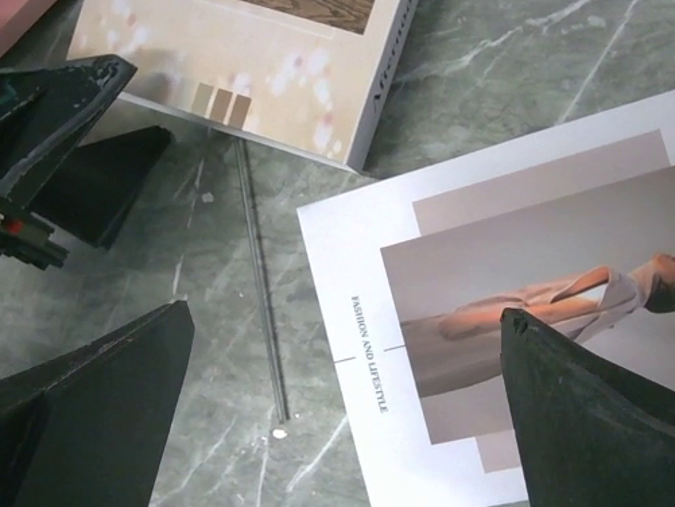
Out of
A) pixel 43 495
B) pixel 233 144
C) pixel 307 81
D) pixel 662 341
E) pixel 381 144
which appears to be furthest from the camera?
pixel 233 144

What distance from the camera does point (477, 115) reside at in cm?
30.2

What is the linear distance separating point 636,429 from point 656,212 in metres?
0.20

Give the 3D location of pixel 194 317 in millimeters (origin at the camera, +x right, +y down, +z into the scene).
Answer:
(-84, 38, 351)

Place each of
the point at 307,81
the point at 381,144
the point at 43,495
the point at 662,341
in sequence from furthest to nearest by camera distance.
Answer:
the point at 381,144, the point at 307,81, the point at 662,341, the point at 43,495

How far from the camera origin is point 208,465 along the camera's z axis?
34.9 cm

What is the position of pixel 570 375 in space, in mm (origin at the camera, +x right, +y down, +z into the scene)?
(39, 20, 96)

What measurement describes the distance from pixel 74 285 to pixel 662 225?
33.4 cm

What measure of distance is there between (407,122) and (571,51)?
0.09 meters

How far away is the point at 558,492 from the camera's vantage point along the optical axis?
0.10 m

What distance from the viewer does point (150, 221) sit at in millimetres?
360

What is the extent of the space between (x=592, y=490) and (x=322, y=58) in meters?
0.23

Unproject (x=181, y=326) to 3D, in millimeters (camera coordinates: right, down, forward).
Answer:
(-39, 18, 149)

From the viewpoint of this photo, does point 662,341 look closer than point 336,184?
Yes

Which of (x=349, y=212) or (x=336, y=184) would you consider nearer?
(x=349, y=212)

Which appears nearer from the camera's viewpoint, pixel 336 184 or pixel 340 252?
pixel 340 252

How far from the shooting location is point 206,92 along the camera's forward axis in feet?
0.94

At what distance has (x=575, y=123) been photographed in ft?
0.82

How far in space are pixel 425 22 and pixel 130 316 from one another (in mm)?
244

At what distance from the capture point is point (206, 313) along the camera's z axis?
34.9cm

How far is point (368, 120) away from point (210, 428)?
7.88 inches

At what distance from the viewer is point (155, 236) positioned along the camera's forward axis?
35.9cm

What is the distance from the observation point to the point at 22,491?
8.1cm
